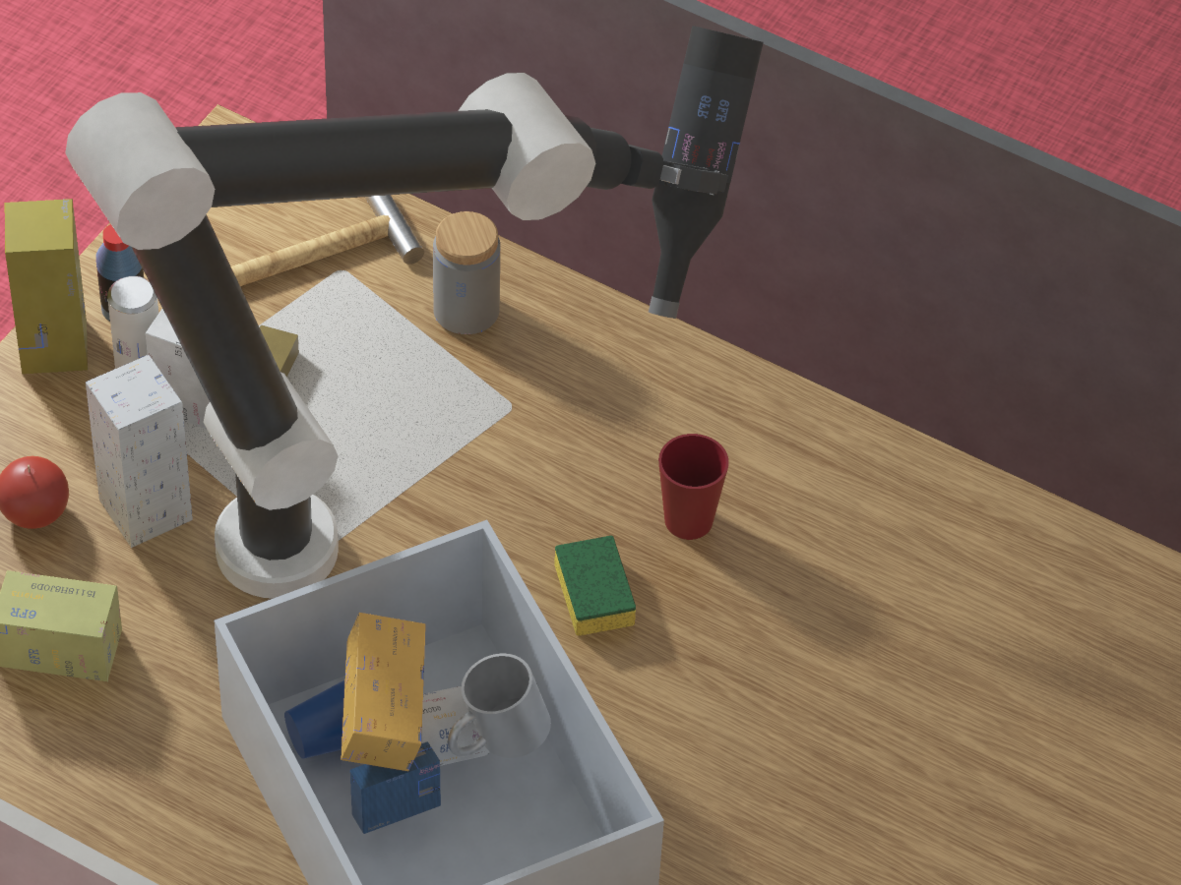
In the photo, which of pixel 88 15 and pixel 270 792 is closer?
pixel 270 792

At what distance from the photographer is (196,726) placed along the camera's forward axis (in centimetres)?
388.4

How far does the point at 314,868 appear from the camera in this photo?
3.715 meters

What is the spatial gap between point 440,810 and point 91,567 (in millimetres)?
482

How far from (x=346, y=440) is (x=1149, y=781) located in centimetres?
94.3

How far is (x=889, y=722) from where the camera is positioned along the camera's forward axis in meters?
3.912

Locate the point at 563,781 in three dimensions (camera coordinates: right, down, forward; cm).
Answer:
(-2.8, 34.6, 385.2)

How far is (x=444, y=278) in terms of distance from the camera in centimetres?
415.3

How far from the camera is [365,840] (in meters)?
3.800

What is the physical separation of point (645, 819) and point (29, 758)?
0.657m

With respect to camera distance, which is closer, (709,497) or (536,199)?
(536,199)

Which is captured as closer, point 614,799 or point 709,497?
point 614,799

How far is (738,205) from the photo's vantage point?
4443 mm

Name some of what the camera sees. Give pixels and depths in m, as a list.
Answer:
- bottle [703, 146]: 3.898 m
- sponge [594, 585]: 3.969 m

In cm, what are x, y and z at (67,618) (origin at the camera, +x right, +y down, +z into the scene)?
(-53.6, 18.0, 386.7)

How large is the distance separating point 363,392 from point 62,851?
779 mm

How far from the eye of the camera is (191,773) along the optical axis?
3.848 meters

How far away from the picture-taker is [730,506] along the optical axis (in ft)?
13.390
